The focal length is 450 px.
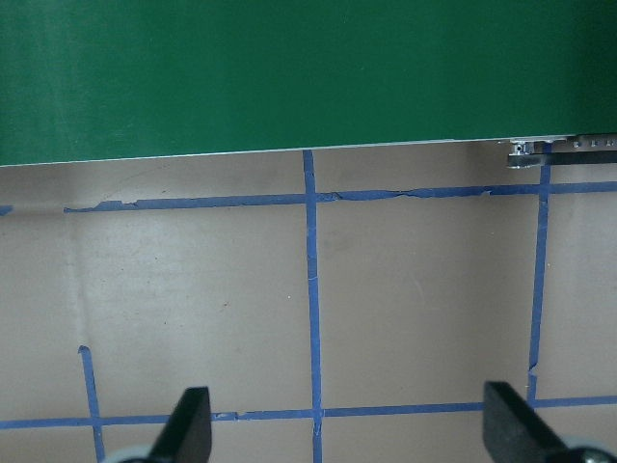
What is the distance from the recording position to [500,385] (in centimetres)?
14.0

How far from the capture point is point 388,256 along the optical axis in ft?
1.54

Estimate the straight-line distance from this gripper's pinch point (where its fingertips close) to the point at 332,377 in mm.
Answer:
349

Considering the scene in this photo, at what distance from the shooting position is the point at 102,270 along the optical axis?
18.44 inches

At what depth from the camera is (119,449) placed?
508 millimetres

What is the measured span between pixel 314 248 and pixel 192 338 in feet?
0.54

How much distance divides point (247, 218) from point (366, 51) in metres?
0.20

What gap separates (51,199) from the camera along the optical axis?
45.3 centimetres

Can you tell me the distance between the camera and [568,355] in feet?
1.61

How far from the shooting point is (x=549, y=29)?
36.0 cm

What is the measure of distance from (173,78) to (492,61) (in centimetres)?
26.0

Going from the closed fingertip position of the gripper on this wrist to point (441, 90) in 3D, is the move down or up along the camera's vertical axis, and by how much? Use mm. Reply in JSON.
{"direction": "up", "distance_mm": 173}

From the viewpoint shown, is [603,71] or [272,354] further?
[272,354]

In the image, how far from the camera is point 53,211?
0.46 m

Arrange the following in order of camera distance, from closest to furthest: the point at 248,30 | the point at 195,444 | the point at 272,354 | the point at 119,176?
the point at 195,444, the point at 248,30, the point at 119,176, the point at 272,354

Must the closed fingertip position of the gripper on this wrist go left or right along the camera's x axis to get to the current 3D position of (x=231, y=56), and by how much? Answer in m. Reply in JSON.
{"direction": "left", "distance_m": 0.075}

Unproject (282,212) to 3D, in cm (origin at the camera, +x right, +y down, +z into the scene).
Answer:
(-2.8, -1.9, 45.9)

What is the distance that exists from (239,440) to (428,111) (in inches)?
15.88

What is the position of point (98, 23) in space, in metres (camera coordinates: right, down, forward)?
(-0.169, -0.166, 0.357)

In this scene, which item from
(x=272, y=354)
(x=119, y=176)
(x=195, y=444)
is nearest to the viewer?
(x=195, y=444)

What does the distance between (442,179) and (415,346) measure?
182 mm

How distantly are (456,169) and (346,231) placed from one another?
0.417 feet

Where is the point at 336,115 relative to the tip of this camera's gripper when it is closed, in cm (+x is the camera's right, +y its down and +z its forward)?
(1.0, -15.3, 20.9)

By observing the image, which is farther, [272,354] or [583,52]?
[272,354]

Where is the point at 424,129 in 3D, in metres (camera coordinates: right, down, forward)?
(0.094, -0.084, 0.371)

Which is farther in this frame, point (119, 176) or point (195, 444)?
point (119, 176)

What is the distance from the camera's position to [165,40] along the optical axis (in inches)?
14.18
